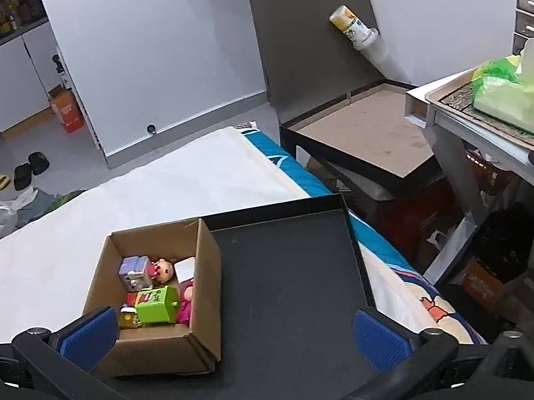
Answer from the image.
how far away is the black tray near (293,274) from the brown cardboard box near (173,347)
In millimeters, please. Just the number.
223

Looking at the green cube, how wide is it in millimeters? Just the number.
61

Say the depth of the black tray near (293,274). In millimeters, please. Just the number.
536

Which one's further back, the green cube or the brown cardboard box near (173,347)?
green cube

